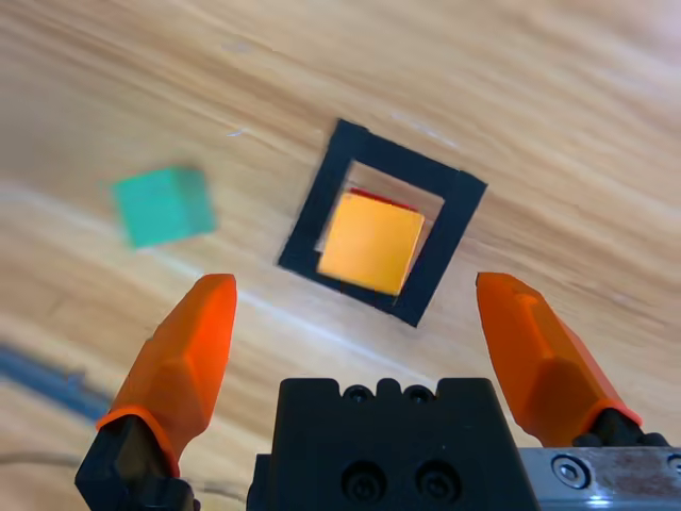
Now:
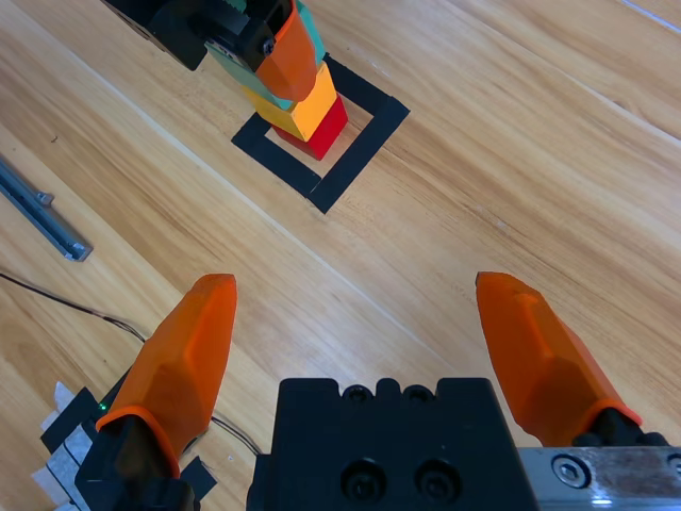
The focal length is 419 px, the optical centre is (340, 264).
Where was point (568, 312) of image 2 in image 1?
out of view
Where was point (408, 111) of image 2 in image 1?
[484, 185]
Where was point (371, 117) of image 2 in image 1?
[443, 202]
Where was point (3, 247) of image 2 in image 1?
[51, 437]
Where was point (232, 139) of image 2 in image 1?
[278, 263]
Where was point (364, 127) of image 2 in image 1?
[437, 215]
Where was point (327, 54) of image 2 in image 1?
[365, 129]
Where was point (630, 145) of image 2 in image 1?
out of view
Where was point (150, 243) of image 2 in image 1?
[221, 399]
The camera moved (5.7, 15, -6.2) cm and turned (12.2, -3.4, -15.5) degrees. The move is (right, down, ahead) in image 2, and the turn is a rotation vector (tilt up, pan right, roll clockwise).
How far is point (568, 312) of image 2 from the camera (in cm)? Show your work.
Match in image 1: out of view, so can't triangulate
Depth ≈ 28.1 cm
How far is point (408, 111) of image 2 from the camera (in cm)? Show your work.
Match in image 1: (484, 185)
Lens distortion: small
Without the rotation = (484, 185) rotated by (-12.2, 3.4, 15.5) degrees = (515, 319)
Parallax in y = 319 - 111 = 208 px
Pixels from centre = 319 - 264 = 55 px
Depth = (focal length · move down - pixels from centre · move ahead) / parallax = (419 · 15 - 55 · (-6.2)) / 208 = (6285 - (-341)) / 208 = 6626 / 208 = 31.9 cm
